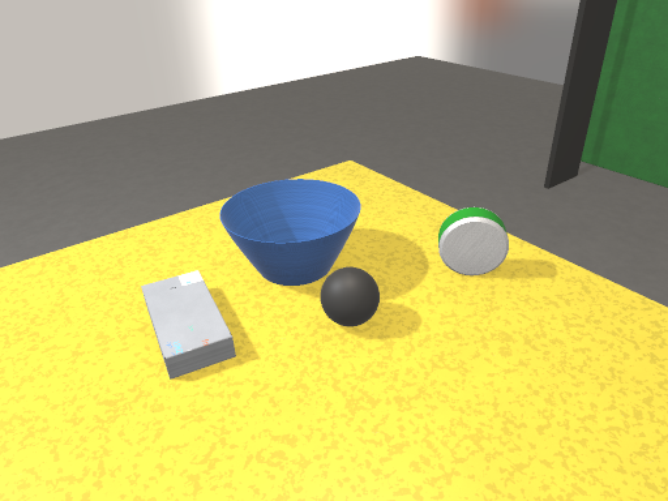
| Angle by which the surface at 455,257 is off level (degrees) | 90° |
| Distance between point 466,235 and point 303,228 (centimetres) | 23 centimetres |
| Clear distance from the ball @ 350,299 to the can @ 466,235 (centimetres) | 11 centimetres |
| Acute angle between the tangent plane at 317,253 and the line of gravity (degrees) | 24° |
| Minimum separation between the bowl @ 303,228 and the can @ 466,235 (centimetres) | 11 centimetres |
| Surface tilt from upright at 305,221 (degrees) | 26° |
